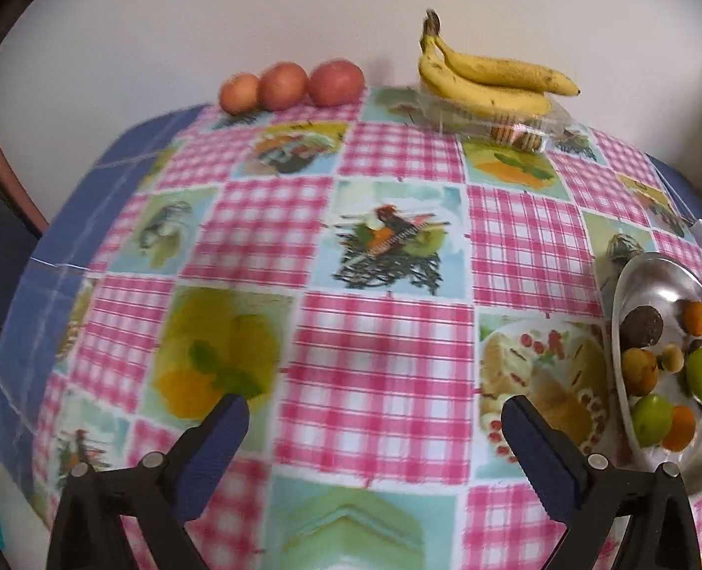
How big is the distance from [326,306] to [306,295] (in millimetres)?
18

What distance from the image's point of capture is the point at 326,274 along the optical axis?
0.765ft

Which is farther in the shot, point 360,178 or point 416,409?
point 360,178

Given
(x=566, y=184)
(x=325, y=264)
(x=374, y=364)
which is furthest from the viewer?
(x=566, y=184)

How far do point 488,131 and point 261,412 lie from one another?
36.2 cm

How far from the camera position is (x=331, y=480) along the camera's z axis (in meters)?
0.16

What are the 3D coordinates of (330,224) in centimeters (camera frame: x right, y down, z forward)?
(-1.7, -5.2, 25.8)

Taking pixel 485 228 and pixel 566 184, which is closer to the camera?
pixel 485 228

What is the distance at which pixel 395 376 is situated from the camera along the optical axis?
0.19m

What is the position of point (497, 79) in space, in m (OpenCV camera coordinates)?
(0.168, -0.252, 0.272)

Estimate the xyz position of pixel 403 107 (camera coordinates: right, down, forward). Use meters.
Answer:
(0.068, -0.250, 0.370)

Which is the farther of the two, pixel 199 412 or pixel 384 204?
pixel 384 204

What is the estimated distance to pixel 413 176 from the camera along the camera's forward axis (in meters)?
0.28

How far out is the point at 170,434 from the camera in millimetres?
175

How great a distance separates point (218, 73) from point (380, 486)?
63.2cm

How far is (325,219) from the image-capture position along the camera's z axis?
0.857ft

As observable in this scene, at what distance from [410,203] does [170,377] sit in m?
0.25

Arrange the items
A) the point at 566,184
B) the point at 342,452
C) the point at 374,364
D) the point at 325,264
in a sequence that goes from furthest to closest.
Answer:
1. the point at 566,184
2. the point at 325,264
3. the point at 374,364
4. the point at 342,452

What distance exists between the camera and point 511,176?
0.887 ft

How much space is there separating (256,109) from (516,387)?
19.47 inches

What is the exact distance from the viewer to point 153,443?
0.561ft

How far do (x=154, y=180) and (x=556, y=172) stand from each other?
51.0 cm

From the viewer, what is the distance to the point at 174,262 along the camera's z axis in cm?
25.7
